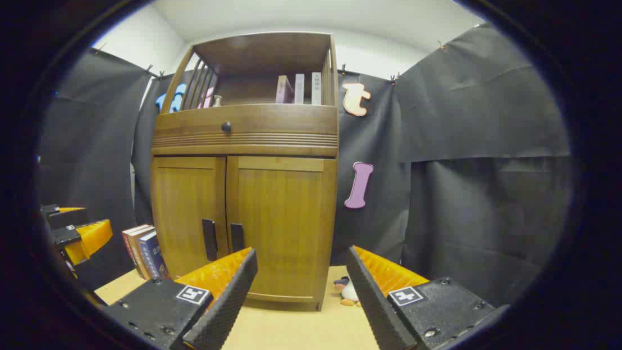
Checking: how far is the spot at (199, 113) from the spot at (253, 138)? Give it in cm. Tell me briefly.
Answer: 18.7 cm
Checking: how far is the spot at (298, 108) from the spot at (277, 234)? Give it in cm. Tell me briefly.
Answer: 37.0 cm
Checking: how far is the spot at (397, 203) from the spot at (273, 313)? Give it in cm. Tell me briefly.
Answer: 97.2 cm
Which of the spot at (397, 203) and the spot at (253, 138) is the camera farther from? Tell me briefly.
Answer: The spot at (397, 203) is more distant.
